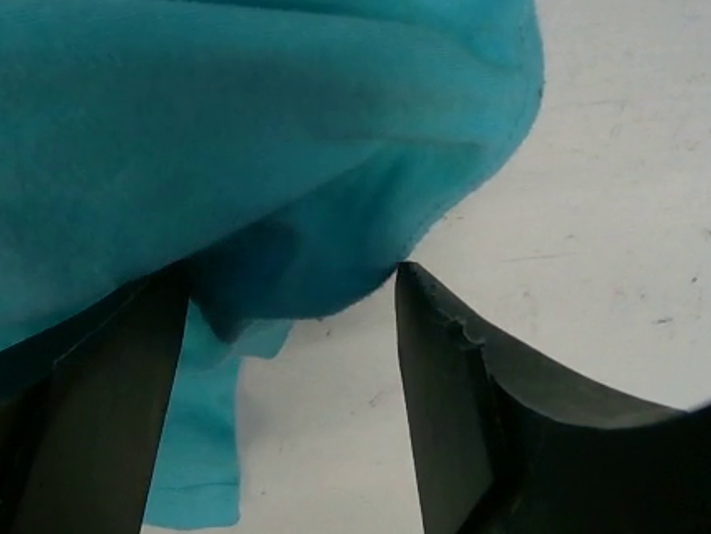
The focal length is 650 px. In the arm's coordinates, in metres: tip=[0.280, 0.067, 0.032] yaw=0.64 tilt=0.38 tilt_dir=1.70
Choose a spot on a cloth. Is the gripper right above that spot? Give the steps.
Cloth: at (108, 38)
Going straight down, the gripper lands at: (289, 275)
Gap right in the image: about -0.030 m
Gap up in the image: about 0.061 m
Image right, in the arm's axes = (cos(yaw), sin(yaw)) = (cos(0.64), sin(0.64)) = (0.802, 0.597)
Image up, in the arm's axes = (-sin(yaw), cos(yaw)) = (-0.597, 0.802)
Move = gap right * image right + gap up * image up = -0.030 * (0.802, 0.597) + 0.061 * (-0.597, 0.802) = (-0.060, 0.031) m
Goal = tip + move = (0.280, 0.067) + (-0.060, 0.031) = (0.220, 0.098) m
Length of the move = sqrt((-0.060)^2 + 0.031^2) = 0.068 m
Lined up (within 0.02 m)? 0.068 >= 0.02, so no
